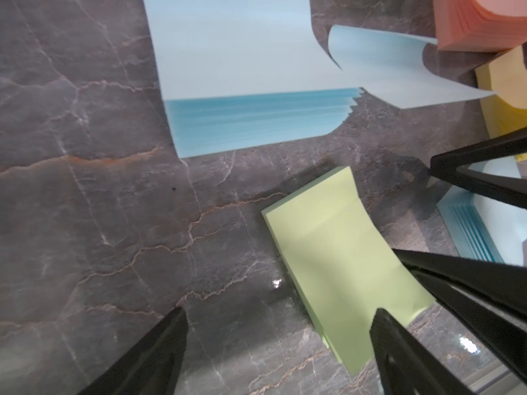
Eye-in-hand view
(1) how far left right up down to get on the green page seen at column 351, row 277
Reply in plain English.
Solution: The offset is 1.4 in to the right and 0.3 in up.
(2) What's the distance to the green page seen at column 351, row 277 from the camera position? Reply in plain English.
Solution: It's about 4.2 in away.
